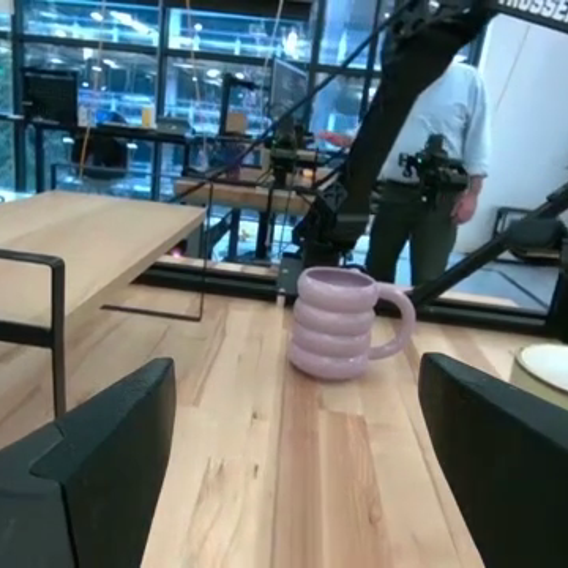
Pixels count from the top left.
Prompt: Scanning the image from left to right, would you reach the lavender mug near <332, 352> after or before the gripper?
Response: after

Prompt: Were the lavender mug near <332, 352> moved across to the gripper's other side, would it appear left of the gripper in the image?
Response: yes

